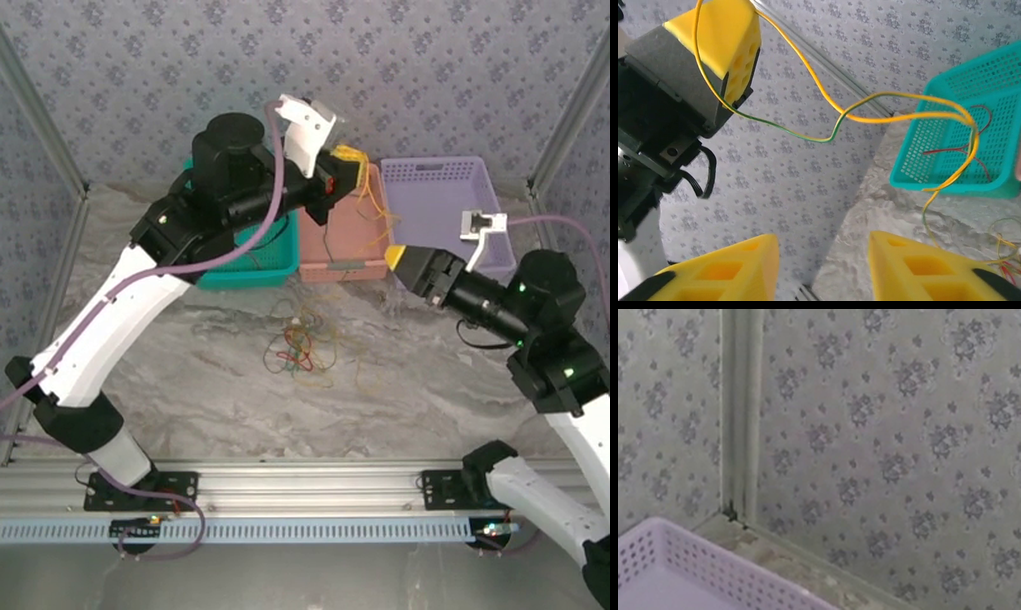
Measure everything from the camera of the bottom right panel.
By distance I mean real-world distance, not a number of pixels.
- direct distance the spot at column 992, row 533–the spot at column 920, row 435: 150 millimetres
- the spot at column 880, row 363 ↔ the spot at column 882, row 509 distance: 209 millimetres
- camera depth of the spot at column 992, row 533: 723 millimetres
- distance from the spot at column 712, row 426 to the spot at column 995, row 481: 401 millimetres
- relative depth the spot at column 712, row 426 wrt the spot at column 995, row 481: 155 millimetres
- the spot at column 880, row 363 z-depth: 712 millimetres
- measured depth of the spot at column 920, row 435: 723 millimetres
